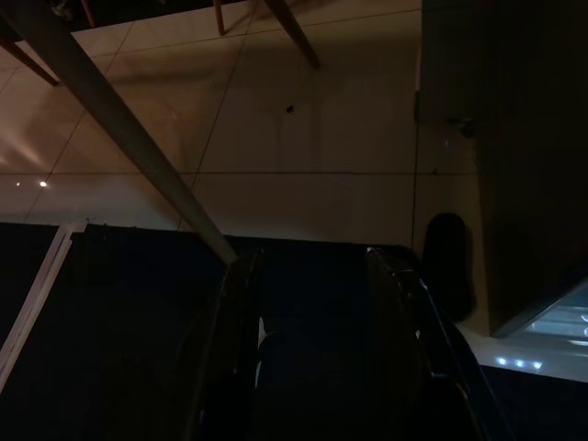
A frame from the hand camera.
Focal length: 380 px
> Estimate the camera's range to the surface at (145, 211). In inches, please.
40.2 inches.
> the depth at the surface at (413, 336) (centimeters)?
7.2 centimeters.
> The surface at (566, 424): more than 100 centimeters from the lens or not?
Nope.
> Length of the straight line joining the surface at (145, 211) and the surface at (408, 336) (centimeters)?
104.3 centimeters.
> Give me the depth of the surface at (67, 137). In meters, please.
1.297 meters.
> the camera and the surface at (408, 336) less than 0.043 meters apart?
Nope.
